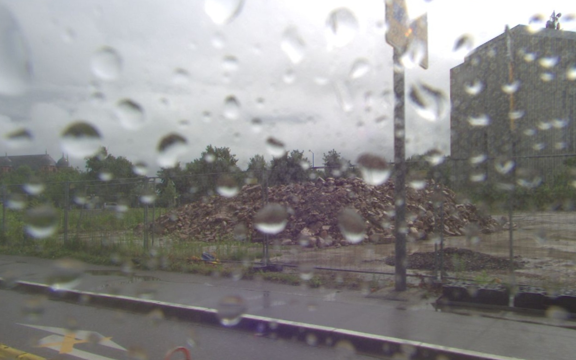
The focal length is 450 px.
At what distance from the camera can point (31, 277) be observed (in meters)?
9.58

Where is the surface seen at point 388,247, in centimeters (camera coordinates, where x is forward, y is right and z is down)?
(1413, 320, 205)

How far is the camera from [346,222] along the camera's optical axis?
1535 cm

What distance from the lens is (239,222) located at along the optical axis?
55.4ft

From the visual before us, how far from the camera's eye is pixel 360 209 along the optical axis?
1614cm

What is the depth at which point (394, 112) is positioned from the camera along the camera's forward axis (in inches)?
268

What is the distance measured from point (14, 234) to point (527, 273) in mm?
15154

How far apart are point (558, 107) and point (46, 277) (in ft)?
236

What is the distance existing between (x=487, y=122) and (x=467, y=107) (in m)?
5.87

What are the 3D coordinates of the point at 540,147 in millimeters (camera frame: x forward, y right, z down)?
(63900, 36313, -4482)

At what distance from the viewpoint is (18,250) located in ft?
44.7

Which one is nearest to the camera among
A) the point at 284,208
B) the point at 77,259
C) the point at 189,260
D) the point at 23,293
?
the point at 23,293

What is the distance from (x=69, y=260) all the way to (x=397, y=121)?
9423 millimetres

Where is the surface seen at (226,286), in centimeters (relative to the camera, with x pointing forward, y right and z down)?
(797, -108, 181)

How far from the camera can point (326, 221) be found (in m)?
15.7

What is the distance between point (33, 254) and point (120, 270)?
4290 mm

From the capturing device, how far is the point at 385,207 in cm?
1692

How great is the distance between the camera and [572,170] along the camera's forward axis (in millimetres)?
52364

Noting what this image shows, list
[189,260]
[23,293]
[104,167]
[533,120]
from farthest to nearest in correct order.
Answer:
[104,167] → [533,120] → [189,260] → [23,293]

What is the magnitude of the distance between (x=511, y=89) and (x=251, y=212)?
12.3 m

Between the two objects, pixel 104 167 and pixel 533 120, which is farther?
pixel 104 167

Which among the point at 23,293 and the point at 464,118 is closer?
the point at 23,293

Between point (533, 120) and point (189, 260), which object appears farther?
point (533, 120)
